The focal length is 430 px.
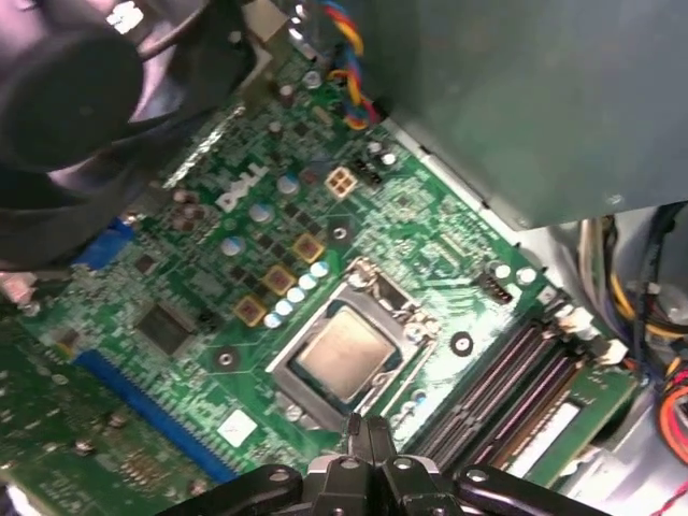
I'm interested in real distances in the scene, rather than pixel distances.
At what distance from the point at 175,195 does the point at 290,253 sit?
0.179 feet

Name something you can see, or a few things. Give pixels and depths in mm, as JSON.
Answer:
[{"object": "green board", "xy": [195, 312], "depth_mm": 190}, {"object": "cpu", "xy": [344, 353], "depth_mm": 188}]

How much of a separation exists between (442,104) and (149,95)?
102 millimetres

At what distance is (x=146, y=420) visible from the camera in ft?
0.577

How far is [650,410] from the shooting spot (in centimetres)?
20.6

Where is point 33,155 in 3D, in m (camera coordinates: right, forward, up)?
(-0.068, 0.092, 0.024)

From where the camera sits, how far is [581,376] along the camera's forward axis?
185mm

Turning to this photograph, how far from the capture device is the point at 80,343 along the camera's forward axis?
18.6cm

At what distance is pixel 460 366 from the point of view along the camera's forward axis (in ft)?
0.643

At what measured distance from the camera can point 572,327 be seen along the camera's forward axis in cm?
18.1

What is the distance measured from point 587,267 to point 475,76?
4.44 inches

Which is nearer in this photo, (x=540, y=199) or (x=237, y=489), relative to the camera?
(x=237, y=489)

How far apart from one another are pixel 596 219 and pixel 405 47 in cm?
11.2

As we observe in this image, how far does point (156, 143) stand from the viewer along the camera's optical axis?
138 mm

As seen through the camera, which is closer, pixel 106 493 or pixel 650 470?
pixel 106 493

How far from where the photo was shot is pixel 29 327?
0.605 feet

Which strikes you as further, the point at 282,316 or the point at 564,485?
the point at 564,485

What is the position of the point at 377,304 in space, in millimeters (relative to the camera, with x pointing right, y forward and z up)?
(15, 191, -19)
